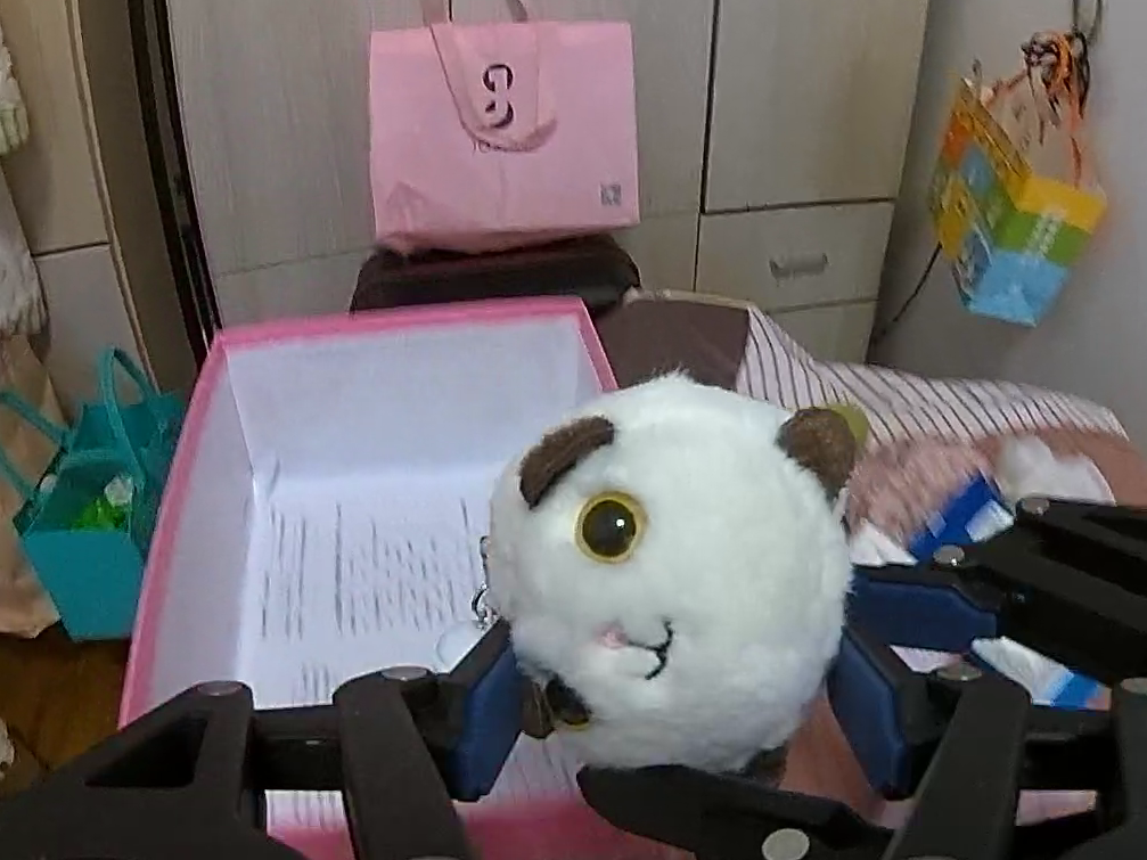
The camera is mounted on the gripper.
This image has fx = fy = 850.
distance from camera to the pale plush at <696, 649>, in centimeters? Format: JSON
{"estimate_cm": 11.6}
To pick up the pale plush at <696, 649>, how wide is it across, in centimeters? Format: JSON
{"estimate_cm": 5.5}
